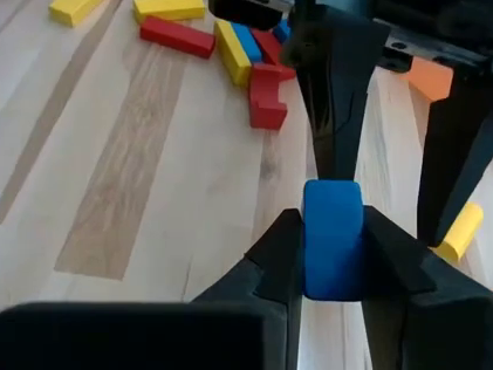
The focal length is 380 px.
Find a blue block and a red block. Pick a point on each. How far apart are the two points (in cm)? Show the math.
Blue block: at (333, 204), depth ≈ 9.4 cm
Red block: at (175, 35), depth ≈ 39.2 cm
Gap across the image ≈ 18.9 cm
Depth gap = 39.2 − 9.4 = 29.8 cm
Distance = √(gap across the image² + depth gap²) = √(18.9² + 29.8²) = 35.3 cm
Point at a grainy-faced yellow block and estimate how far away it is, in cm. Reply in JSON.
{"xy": [232, 52], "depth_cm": 38.7}
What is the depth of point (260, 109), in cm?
35.6
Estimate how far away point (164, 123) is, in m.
0.346
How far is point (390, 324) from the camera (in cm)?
7.2
